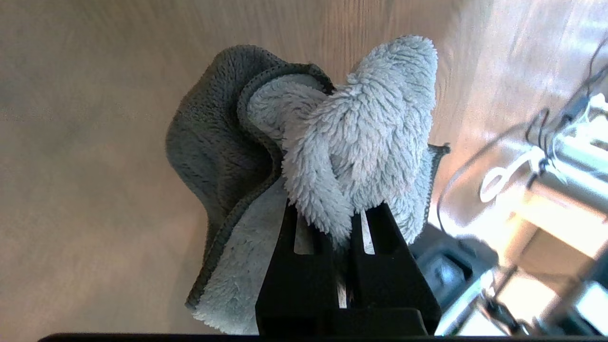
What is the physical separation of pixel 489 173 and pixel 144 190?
3.162 ft

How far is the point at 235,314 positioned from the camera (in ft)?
0.40

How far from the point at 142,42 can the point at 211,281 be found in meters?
0.21

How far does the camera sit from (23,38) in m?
0.20

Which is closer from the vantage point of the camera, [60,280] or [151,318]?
[60,280]

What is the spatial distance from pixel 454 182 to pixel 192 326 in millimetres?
721

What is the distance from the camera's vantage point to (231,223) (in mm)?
119

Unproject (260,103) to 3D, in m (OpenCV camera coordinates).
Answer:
(-0.018, -0.030, 0.129)

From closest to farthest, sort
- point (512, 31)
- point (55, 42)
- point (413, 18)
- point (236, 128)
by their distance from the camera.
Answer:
point (236, 128), point (55, 42), point (413, 18), point (512, 31)

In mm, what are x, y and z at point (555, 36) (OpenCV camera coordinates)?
(593, -326, 724)

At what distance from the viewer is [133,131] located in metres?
0.29

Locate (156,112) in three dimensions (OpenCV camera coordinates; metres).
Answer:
(-0.137, -0.058, 0.288)

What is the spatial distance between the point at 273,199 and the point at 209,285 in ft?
0.14

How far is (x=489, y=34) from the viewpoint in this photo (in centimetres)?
55.4

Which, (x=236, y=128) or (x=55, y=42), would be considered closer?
(x=236, y=128)

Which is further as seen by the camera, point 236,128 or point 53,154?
point 53,154

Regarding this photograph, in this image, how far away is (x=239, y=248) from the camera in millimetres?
118

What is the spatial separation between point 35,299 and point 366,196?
39.3cm

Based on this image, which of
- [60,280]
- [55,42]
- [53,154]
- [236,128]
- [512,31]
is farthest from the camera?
[512,31]

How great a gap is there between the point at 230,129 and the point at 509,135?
3.187 ft

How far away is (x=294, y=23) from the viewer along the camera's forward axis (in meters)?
0.32

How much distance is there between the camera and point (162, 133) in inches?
11.99

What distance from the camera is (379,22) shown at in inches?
15.30
